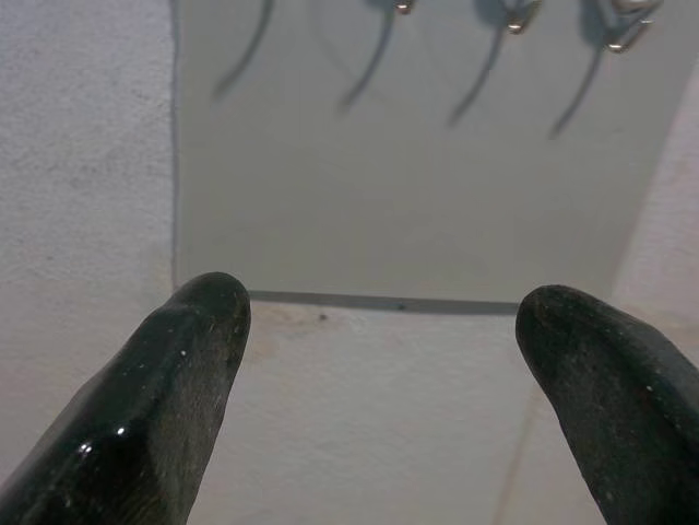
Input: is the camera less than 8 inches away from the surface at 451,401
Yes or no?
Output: No
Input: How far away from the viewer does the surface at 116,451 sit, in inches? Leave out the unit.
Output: 2.1
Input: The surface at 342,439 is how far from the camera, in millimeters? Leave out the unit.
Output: 315
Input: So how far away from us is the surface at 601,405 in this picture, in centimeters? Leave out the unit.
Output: 7.2
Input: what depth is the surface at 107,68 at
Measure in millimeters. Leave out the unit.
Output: 217
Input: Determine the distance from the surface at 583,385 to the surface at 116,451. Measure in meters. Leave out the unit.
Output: 0.073
